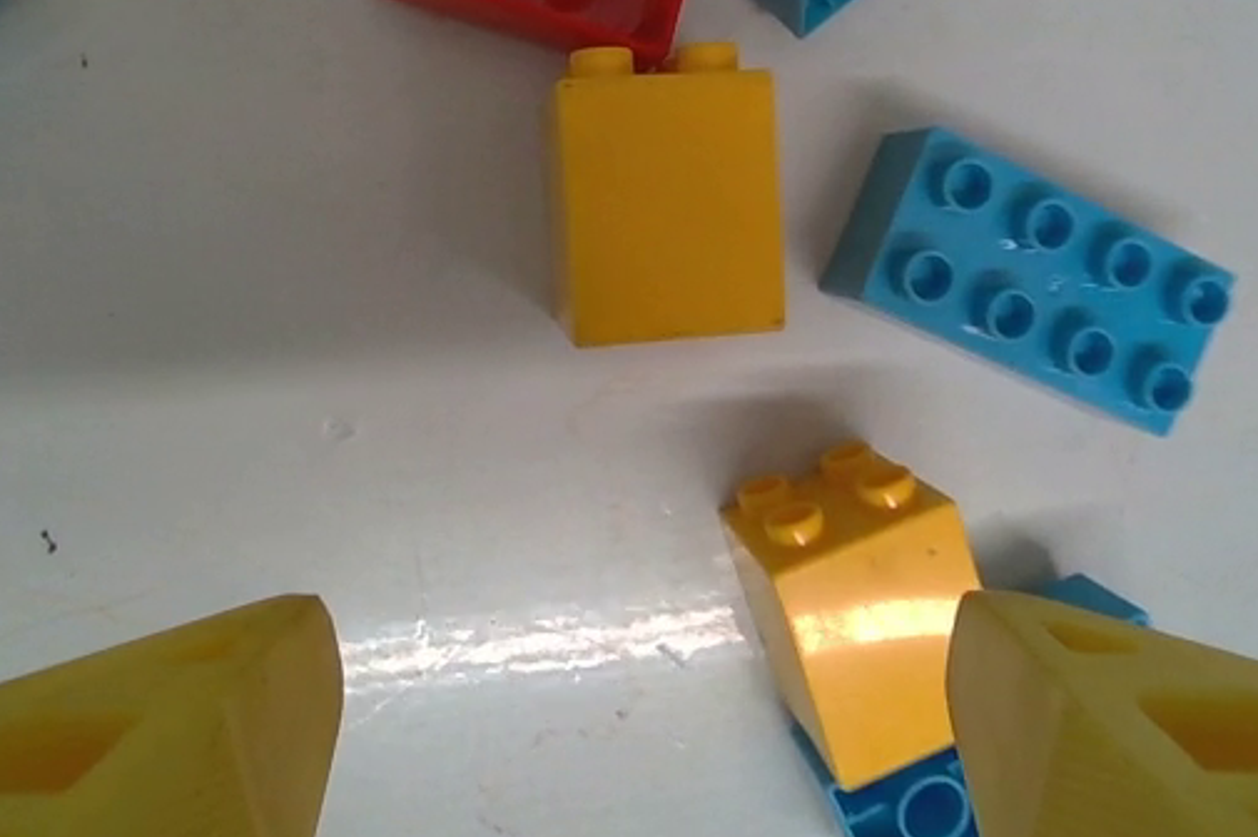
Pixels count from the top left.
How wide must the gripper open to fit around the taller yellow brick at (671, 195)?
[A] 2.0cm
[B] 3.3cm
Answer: B
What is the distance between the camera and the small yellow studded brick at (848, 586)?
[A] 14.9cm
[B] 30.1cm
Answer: A
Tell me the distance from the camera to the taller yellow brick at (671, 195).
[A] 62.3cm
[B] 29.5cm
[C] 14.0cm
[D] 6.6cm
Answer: C
